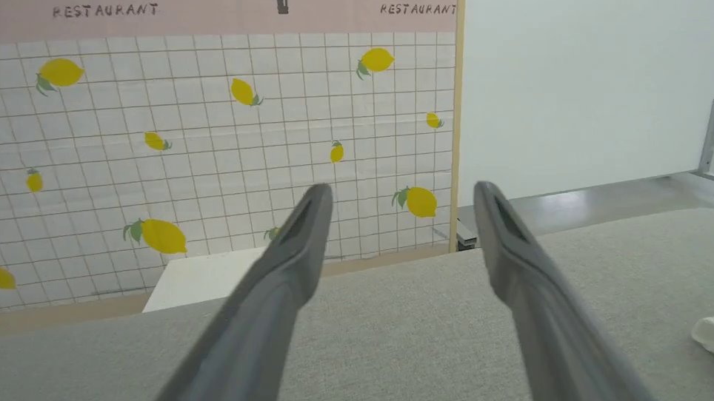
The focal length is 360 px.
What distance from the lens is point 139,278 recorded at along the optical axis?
0.883m

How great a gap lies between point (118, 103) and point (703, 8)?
177.3cm

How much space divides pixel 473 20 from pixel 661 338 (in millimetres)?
936

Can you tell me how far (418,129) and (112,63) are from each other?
64.0 cm

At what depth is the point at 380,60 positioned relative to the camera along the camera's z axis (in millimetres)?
788

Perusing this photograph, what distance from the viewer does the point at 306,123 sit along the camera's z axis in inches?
32.02

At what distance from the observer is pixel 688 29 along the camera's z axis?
1.103 m

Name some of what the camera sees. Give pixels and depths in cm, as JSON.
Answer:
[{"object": "lemon-patterned tiled wall", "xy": [177, 137], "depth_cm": 77.6}, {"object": "white rolling partition", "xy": [582, 64], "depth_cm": 107.8}]

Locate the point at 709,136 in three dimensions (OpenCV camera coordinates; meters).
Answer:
(1.385, -0.245, 1.276)

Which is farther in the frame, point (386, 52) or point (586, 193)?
point (586, 193)

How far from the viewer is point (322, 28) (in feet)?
2.438

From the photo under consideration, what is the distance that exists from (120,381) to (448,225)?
81.8 cm

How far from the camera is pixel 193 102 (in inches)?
29.70

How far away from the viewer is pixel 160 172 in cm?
79.7

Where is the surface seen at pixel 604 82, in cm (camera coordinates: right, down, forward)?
(82.3, -39.3, 112.0)

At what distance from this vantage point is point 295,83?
30.54 inches

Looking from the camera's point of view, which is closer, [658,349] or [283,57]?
[658,349]

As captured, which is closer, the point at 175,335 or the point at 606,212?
the point at 175,335
